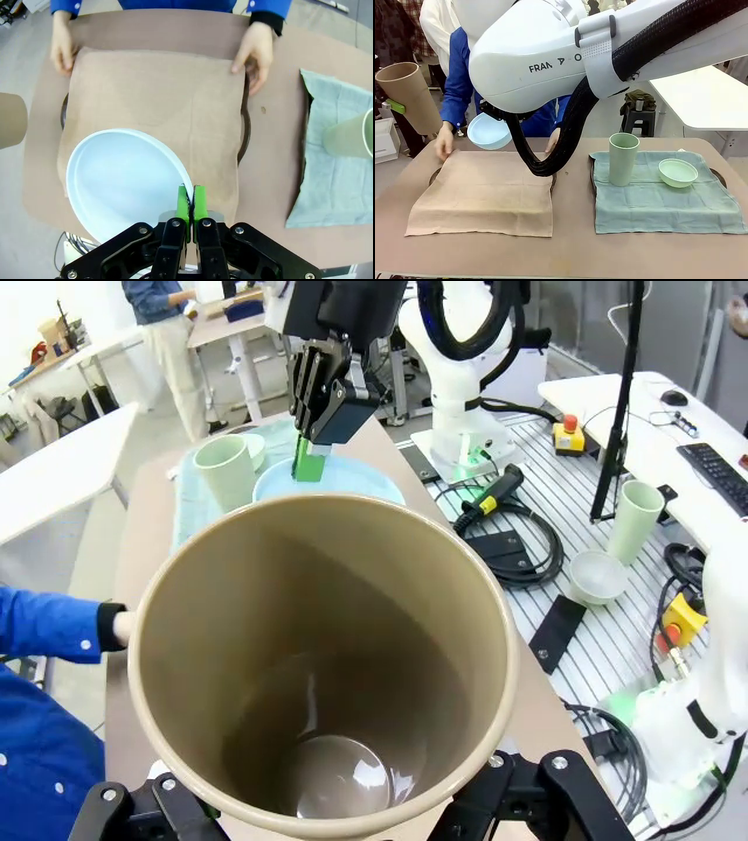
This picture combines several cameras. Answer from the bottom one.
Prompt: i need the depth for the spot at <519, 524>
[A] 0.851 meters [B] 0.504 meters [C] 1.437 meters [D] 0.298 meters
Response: [A]

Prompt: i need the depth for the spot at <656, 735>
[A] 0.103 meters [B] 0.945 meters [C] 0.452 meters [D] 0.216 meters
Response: [C]

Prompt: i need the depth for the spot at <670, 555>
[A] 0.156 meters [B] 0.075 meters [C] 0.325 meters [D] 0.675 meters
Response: [D]

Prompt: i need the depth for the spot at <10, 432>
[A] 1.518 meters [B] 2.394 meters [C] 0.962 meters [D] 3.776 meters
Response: [D]

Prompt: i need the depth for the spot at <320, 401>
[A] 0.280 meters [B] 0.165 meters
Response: [A]

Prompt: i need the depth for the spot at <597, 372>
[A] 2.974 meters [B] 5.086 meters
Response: [A]

